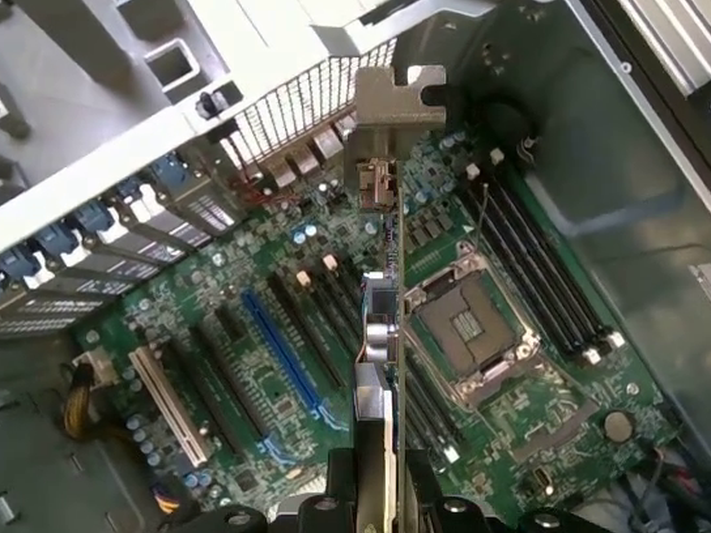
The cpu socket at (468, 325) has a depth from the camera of 35.6 centimeters.
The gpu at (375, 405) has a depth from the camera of 14.0 centimeters.
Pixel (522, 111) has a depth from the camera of 31.9 centimeters.
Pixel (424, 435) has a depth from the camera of 34.4 centimeters.
